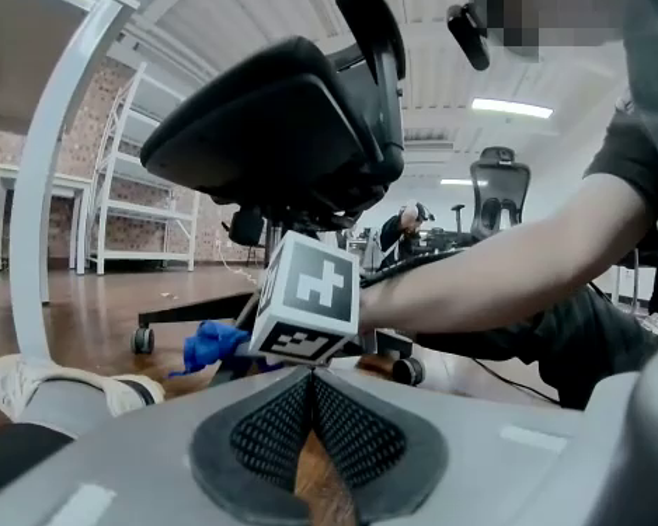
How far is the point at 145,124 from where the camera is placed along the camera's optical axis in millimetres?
1361

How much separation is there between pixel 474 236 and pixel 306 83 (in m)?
1.746

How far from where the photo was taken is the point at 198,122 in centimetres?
22.0

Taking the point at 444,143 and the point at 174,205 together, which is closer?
the point at 174,205

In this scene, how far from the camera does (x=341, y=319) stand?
145 mm

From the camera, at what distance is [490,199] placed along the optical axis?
141.6cm

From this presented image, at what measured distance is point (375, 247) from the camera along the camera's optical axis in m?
1.701

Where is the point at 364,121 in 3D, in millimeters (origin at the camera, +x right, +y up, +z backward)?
(58, 220, -294)

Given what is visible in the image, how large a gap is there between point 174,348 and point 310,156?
56.0cm

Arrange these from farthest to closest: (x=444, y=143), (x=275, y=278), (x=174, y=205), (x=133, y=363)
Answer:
(x=444, y=143) → (x=174, y=205) → (x=133, y=363) → (x=275, y=278)

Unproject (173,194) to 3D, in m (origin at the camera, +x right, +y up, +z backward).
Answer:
(-1.939, 0.877, -2.187)

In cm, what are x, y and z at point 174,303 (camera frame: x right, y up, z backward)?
(-71.3, -19.2, -82.9)

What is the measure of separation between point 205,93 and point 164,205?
274.6cm

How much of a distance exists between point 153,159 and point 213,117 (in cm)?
19.8

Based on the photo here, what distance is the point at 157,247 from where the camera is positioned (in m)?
2.126

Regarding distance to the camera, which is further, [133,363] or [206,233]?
[206,233]

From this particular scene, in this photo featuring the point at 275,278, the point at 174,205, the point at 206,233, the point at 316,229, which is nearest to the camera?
the point at 275,278

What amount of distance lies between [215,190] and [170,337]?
1.454ft

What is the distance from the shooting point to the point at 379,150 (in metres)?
0.357

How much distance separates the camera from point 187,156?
0.935ft

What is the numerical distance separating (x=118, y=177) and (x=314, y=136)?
263.6cm

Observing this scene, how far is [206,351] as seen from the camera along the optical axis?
222mm

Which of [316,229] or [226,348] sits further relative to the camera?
[316,229]
